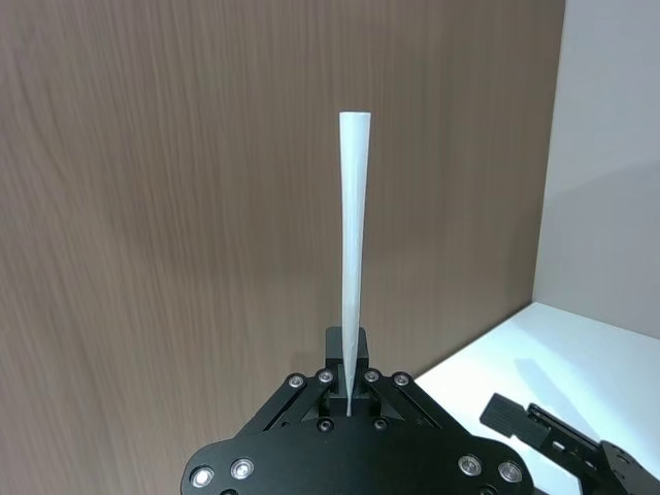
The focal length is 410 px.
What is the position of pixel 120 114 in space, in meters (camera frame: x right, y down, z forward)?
(-0.120, -0.078, 0.230)

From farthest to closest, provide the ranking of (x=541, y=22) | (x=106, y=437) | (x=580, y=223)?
(x=580, y=223) > (x=541, y=22) > (x=106, y=437)

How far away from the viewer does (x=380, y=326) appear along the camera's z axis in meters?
0.435

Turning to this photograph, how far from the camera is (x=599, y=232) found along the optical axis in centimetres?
56.2

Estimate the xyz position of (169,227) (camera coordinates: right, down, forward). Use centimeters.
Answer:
(-10.4, -1.6, 26.4)

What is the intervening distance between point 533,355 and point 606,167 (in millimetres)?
269

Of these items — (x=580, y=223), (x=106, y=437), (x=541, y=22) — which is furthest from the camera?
(x=580, y=223)

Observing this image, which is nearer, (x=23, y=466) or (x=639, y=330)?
(x=23, y=466)

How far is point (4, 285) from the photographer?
21.2cm

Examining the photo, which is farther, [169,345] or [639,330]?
[639,330]

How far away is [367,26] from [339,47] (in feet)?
0.112

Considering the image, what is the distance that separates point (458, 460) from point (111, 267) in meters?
0.225

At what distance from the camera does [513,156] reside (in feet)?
1.677

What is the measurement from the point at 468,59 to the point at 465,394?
1.248ft

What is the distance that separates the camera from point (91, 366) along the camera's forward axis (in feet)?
0.829

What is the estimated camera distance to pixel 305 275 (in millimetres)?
348

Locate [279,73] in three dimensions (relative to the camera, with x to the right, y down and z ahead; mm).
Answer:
(-36, -126, 285)

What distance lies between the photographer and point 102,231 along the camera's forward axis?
0.239 metres

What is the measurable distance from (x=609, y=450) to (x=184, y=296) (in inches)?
10.53

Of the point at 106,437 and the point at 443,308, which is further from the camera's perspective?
the point at 443,308

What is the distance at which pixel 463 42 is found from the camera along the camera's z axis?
0.397 metres

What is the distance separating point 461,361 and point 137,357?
0.428m

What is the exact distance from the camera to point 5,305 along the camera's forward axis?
0.705 ft
